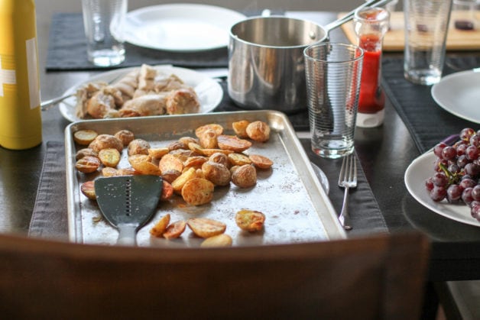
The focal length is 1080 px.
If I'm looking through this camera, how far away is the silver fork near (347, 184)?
Approx. 140.0 cm
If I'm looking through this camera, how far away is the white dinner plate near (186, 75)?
Approx. 173.1 cm
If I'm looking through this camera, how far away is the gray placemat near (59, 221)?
Approx. 132.3 cm
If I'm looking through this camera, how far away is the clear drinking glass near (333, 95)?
Approx. 146.0 cm
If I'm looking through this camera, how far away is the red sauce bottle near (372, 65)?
Approx. 154.9 cm
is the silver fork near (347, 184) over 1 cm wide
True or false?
True
